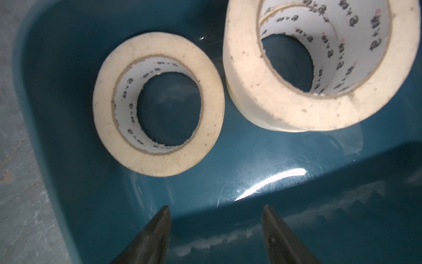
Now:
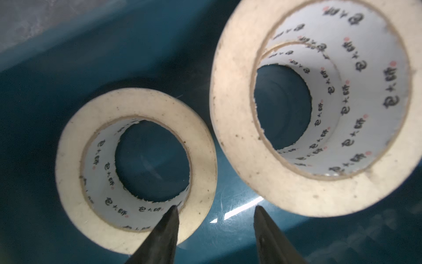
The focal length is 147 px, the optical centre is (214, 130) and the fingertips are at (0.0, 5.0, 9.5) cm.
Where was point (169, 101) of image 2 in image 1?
[190, 45]
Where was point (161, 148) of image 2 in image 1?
[175, 109]
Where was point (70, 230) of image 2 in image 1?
[97, 149]
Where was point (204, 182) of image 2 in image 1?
[212, 117]
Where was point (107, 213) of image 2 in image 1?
[128, 137]
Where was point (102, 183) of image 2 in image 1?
[126, 117]
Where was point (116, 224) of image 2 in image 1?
[136, 146]
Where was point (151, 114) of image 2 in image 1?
[174, 54]
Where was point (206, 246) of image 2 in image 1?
[206, 193]
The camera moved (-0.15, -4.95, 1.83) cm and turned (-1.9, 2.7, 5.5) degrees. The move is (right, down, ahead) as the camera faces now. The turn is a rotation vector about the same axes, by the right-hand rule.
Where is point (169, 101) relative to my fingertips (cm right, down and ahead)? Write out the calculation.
Same point in image 1: (190, 45)
Lens distortion: small, but non-square pixels can throw off triangulation
Estimated depth ≈ 10.3 cm
Right of the camera = (x - centre x) × depth / focal length = (169 - 214) × 10.3 / 147 = -3.2 cm
Down from the camera = (y - centre y) × depth / focal length = (101 - 130) × 10.3 / 147 = -2.0 cm
Offset = (right, down, depth) - fingertips = (-3.2, -2.0, 10.3) - (0.0, 5.0, 9.5) = (-3.2, -7.0, 0.8) cm
Between the fingers? no
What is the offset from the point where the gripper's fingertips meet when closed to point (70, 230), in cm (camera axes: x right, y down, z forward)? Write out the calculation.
Same point in image 1: (97, 149)
Lens distortion: small
Corrected for the turn = (97, 149) rotated by (1.9, -2.7, -5.5) degrees = (88, 157)
Parallax in y = 157 - 230 = -73 px
Pixels from centre = 157 - 130 = 27 px
Depth = (focal length × move down - pixels from centre × move ahead) / parallax = (147 × (-4.95) - 27 × 1.83) / (-73) = (-727.65 - 49.41) / (-73) = -777.06 / (-73) = 10.6 cm
Right of the camera ≈ -10.4 cm
Down from the camera ≈ 6.8 cm
Offset = (right, down, depth) - fingertips = (-10.4, 6.8, 10.6) - (0.0, 5.0, 9.5) = (-10.4, 1.8, 1.1) cm
Between the fingers? no
